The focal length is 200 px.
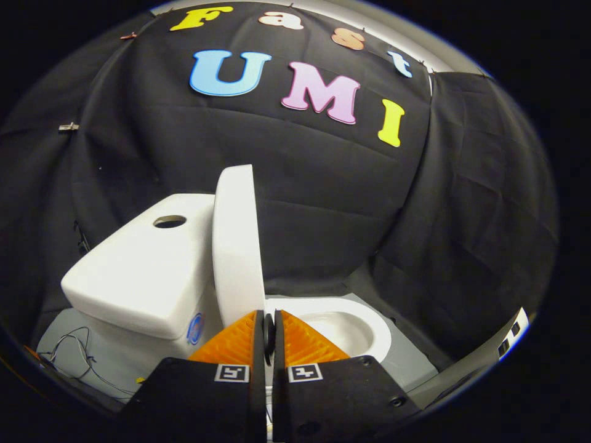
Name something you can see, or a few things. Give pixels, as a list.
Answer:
- grey floor [412,369]
- tank [141,277]

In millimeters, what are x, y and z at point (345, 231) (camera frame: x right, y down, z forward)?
(274, 57, 1074)

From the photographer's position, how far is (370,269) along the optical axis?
132.2 centimetres

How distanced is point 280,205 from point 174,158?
50.7cm

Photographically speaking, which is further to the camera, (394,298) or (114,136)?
(394,298)

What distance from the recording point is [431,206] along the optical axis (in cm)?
101.7

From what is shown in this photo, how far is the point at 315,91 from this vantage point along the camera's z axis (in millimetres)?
724

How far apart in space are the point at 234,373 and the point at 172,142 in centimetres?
83.3

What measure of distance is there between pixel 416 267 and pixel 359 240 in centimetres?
43.5

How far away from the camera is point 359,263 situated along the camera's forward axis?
1277mm

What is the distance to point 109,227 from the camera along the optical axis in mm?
656

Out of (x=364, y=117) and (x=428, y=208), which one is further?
(x=428, y=208)

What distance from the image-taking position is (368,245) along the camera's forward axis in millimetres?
1203

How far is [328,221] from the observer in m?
1.006

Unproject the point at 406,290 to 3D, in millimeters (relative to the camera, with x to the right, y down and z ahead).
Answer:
(739, 495, 1096)

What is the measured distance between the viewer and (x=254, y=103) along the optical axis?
665 mm

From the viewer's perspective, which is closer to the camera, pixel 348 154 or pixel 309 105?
pixel 309 105

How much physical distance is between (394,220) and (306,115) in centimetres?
87.4
